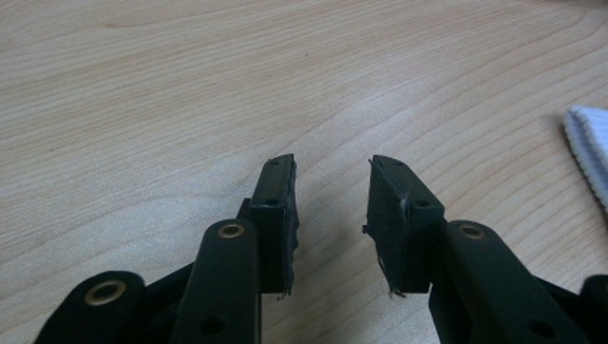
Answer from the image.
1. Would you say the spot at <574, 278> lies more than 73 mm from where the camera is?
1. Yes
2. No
1
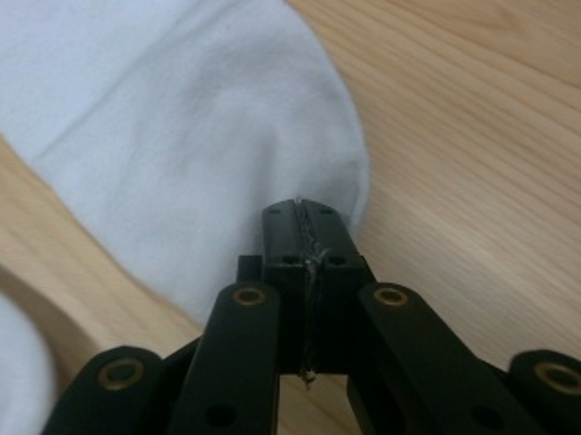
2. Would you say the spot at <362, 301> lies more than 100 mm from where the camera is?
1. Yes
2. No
2
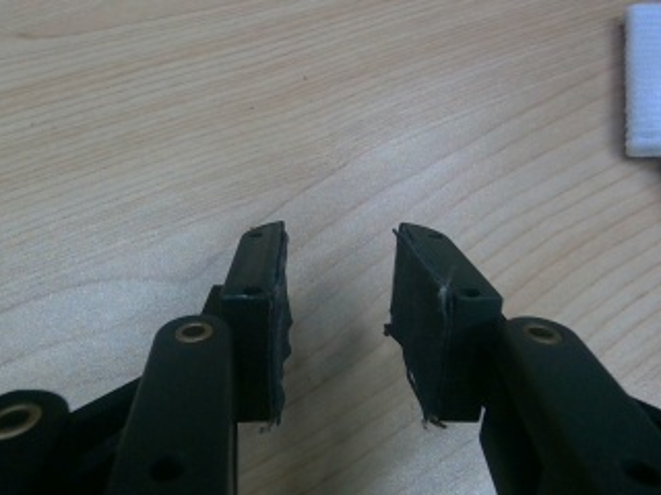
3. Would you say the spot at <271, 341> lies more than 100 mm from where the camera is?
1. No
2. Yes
1
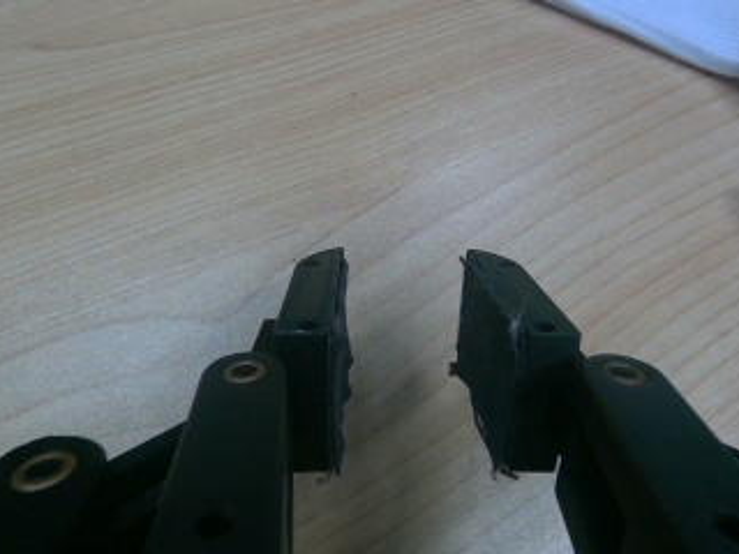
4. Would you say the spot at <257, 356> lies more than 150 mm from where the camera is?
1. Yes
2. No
2
